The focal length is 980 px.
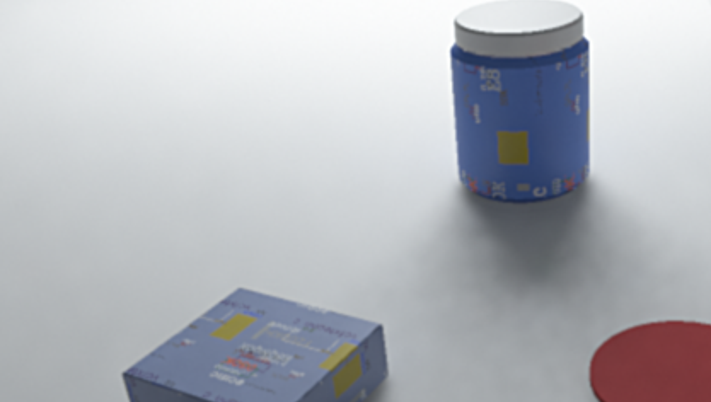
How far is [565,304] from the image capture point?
0.502 meters

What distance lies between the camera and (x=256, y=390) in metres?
0.415

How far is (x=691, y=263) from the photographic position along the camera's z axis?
0.523 meters

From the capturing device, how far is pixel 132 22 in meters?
1.113

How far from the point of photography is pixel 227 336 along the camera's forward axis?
1.498 ft

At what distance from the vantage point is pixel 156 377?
43.4 centimetres

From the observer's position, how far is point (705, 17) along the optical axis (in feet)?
3.043
